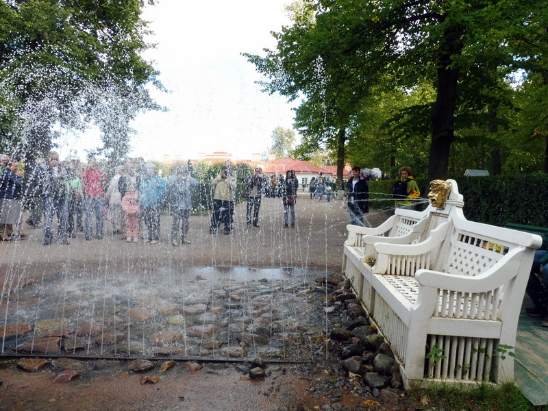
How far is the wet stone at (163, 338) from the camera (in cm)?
385.3
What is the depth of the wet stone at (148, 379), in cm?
301.8
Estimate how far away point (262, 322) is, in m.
4.359
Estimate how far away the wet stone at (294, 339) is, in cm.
396.7
